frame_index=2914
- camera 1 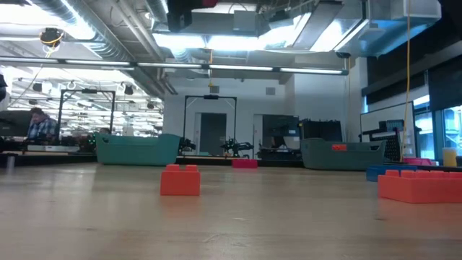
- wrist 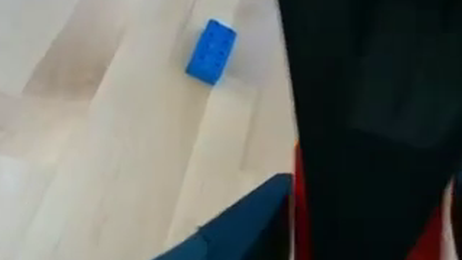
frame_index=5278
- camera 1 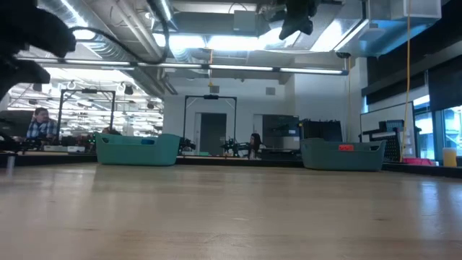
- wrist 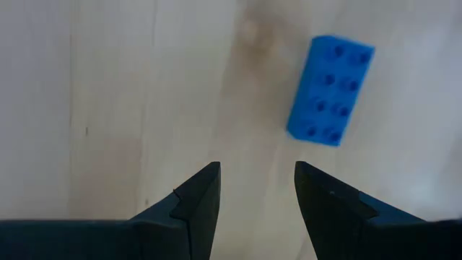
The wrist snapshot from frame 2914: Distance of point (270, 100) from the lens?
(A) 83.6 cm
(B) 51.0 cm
B
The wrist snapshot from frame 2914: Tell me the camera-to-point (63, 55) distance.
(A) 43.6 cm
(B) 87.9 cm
A
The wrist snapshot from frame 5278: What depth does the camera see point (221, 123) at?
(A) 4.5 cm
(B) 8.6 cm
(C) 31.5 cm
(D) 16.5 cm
D
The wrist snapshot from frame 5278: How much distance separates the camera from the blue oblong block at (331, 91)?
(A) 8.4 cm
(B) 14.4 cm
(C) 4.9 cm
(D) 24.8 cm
B
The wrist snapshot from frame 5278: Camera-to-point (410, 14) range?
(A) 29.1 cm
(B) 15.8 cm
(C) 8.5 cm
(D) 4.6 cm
B
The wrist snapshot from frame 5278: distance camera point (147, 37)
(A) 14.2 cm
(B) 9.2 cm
A
